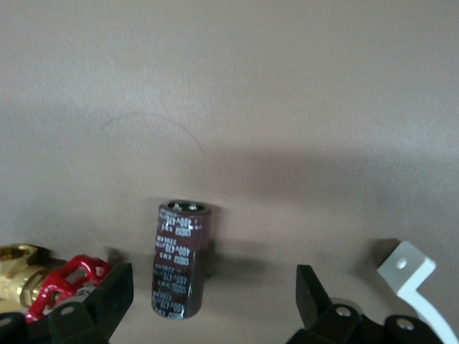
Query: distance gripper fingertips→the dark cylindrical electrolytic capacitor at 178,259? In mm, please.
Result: Close to 29 millimetres.
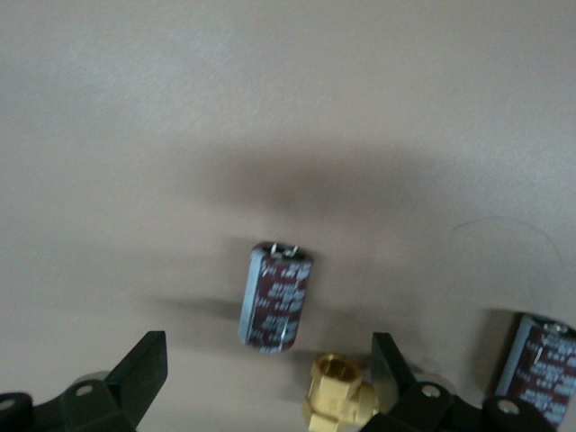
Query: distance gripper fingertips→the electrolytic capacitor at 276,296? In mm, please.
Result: Close to 28 millimetres.
